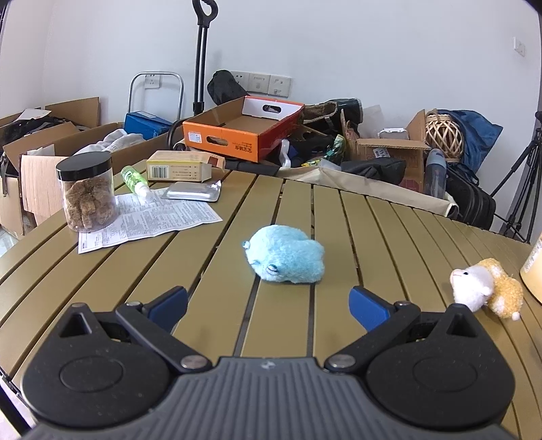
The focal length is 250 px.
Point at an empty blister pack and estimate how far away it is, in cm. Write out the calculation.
Position in the image: (191, 192)
Endpoints: (164, 192), (220, 191)
Apparent size = √((220 - 164)² + (192 - 191)²) = 56 px
Physical size ≈ 9.8 cm
Depth = focal length · physical size / apparent size = 250 · 9.8 / 56 = 43.8 cm
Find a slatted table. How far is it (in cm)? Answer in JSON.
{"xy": [390, 237], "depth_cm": 38.9}
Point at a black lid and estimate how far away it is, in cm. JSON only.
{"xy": [84, 166], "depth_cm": 26.1}
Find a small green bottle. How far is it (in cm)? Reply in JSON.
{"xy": [134, 179], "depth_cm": 39.4}
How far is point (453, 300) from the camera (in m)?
0.265
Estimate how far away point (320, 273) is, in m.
0.263
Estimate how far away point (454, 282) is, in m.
0.256
